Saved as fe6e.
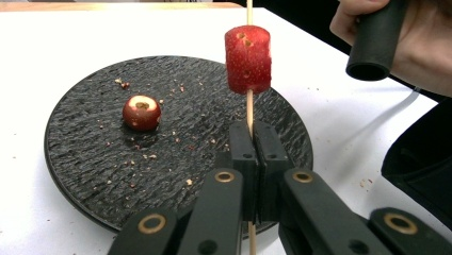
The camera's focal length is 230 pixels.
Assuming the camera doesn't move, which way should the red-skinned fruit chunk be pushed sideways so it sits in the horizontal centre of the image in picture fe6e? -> Right.
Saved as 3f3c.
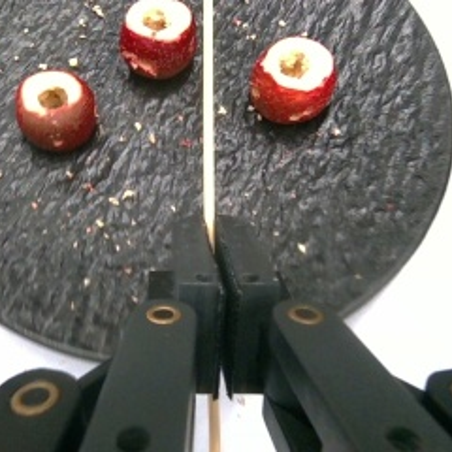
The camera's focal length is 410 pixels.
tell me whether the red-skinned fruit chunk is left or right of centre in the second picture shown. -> Right.
